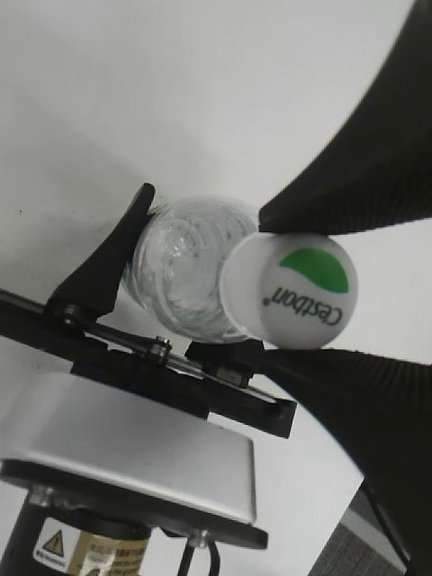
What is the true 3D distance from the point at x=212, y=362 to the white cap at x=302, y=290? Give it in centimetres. Approx. 10.1 centimetres
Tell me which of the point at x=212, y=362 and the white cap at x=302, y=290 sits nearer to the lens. The white cap at x=302, y=290
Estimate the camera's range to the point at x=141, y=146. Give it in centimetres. Approx. 28.7 centimetres
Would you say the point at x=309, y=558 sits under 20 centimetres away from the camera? No
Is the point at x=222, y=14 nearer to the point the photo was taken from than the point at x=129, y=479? No
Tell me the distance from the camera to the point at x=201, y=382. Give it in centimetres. Approx. 19.4 centimetres
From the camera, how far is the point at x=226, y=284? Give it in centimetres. Approx. 12.6 centimetres
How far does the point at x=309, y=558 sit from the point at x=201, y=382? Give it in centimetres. Approx. 26.3 centimetres
